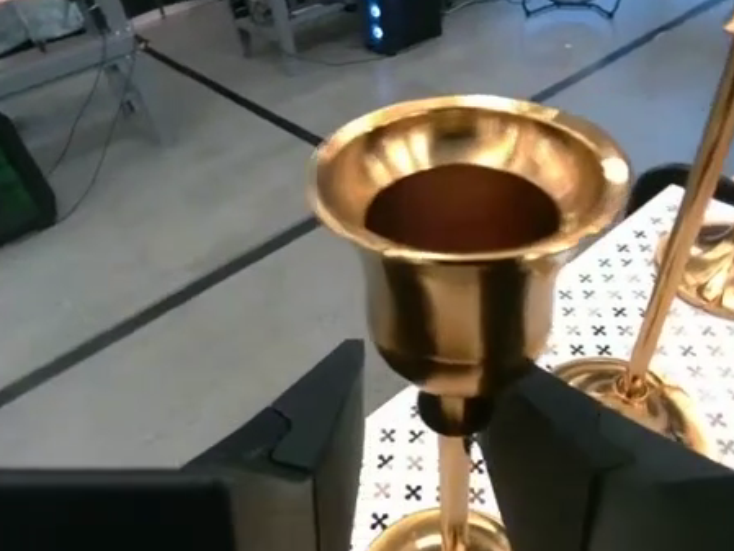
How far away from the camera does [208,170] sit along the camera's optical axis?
2.504 meters

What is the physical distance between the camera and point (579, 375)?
21.2 centimetres

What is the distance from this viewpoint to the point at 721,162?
4.66 inches

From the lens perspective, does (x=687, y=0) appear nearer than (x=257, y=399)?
No

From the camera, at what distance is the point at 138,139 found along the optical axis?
112.88 inches

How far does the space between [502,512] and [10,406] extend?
1858 millimetres

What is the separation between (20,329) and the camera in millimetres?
1817

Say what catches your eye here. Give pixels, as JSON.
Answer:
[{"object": "shortest candle stick", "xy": [465, 254]}]

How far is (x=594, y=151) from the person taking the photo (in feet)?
0.195

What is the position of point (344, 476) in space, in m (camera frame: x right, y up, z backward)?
(-0.003, -0.029, -0.077)

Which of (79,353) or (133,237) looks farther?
(133,237)

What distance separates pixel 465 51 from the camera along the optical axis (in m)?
3.241

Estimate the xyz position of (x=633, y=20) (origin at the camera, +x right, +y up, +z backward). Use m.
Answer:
(1.650, 1.578, -3.225)

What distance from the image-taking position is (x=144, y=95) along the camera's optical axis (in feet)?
8.854

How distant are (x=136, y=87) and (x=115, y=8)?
401 millimetres

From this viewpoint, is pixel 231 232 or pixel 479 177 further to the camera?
pixel 231 232

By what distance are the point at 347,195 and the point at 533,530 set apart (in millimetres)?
54

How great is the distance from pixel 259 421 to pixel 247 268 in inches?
74.39
